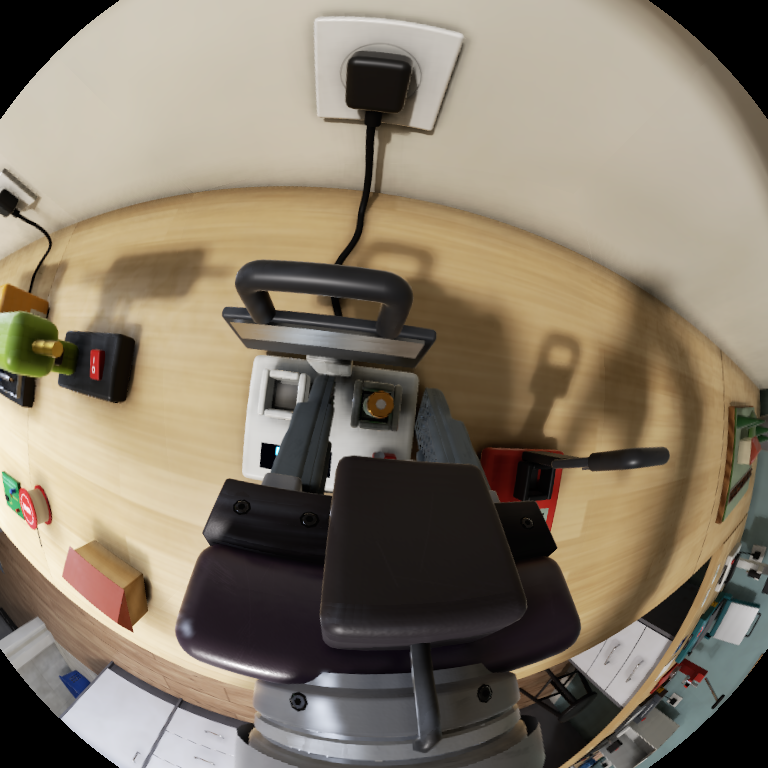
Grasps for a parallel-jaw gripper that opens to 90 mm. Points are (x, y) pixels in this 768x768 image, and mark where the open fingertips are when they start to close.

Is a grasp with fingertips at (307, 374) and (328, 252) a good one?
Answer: Yes

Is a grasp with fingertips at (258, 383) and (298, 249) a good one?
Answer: Yes

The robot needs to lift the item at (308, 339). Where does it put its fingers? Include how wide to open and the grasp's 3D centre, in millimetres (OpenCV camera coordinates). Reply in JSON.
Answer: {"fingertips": [[307, 255], [359, 376]], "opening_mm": 55, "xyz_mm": [-20, -28, 105]}

